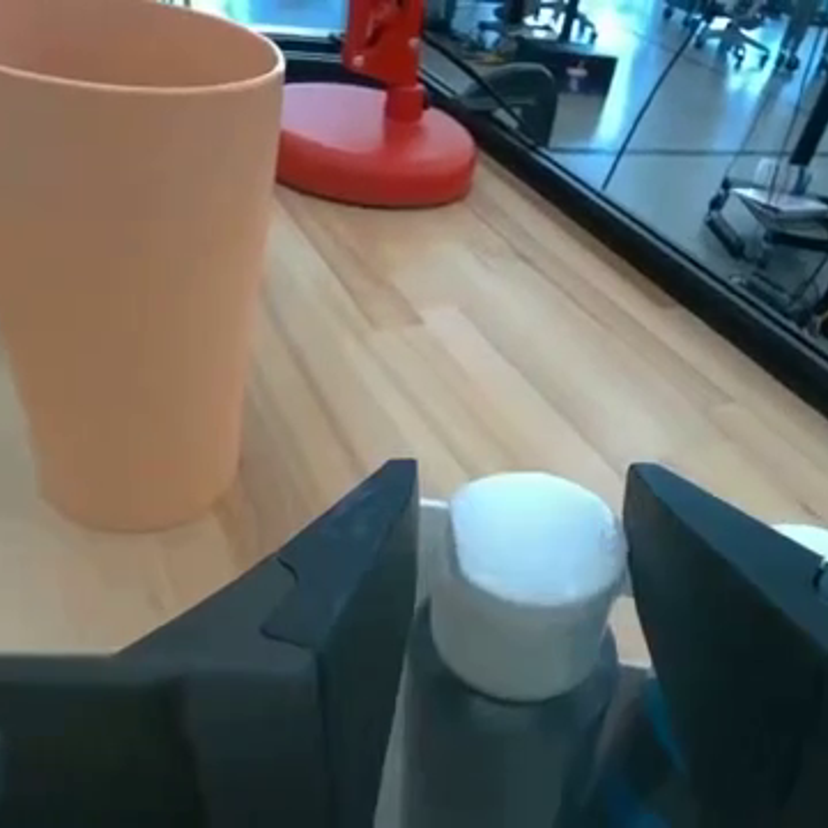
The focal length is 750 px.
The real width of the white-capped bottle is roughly 24 mm.
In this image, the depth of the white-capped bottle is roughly 99 mm.
